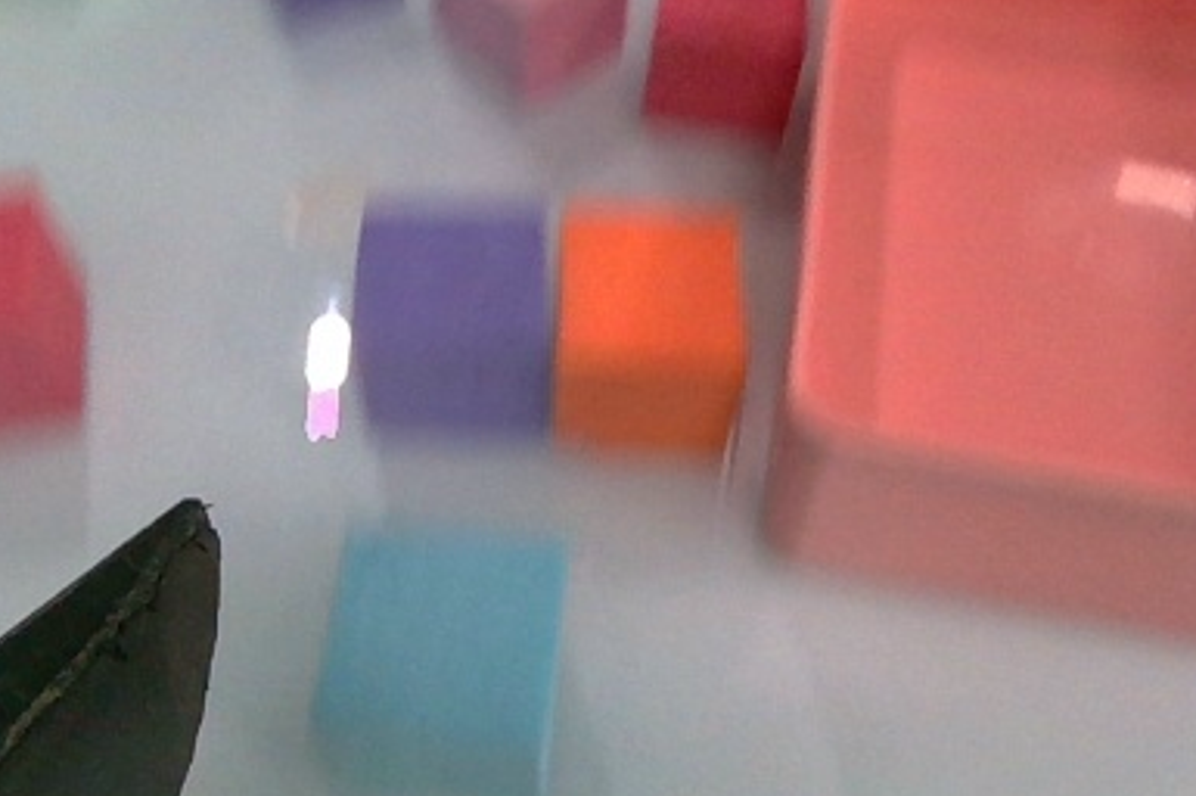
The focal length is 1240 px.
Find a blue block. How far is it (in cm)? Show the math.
Position in the image: (436, 691)
Edges: (328, 648), (556, 672)
Apparent span = sqrt((556 - 328)^2 + (672 - 648)^2) = 229 px
True span ≈ 5.9 cm
Distance = focal length * true span / apparent span = 1240 * 5.9 / 229 = 31.9 cm
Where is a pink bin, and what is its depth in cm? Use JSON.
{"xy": [1191, 250], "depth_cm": 50.8}
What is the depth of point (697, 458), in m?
0.429
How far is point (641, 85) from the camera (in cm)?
54.7
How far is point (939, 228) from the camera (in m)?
0.503
